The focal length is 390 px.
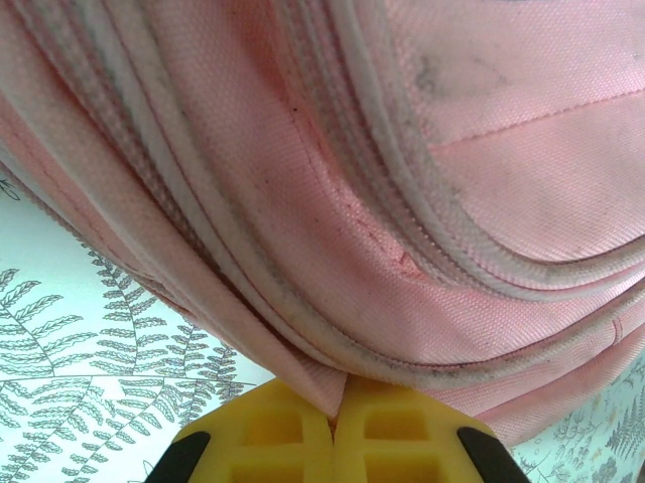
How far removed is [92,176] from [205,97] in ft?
0.07

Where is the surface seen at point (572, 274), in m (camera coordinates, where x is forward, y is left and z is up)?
(0.092, -0.058, -0.008)

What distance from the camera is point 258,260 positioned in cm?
7.2

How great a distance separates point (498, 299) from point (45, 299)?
137 millimetres

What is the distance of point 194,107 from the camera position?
66 mm

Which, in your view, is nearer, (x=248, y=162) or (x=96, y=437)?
(x=248, y=162)

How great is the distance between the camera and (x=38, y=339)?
129 millimetres

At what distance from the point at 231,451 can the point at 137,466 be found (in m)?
0.13

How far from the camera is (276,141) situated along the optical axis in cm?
7.3

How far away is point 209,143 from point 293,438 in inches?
2.20

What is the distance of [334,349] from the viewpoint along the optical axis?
0.08 meters

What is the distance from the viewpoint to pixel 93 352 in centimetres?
13.8

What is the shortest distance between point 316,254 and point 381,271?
0.01 metres

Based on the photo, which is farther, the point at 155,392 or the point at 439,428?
the point at 155,392

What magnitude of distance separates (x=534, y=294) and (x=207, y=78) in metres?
0.08

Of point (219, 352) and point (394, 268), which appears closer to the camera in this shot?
point (394, 268)

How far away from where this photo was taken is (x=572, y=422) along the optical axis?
372mm

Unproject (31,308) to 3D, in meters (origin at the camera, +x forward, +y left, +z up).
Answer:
(0.126, 0.095, -0.022)

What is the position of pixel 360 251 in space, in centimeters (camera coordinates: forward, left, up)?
(8.0, -0.7, -0.2)

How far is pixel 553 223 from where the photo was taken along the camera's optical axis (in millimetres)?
91

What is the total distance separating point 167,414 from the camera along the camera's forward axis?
157mm
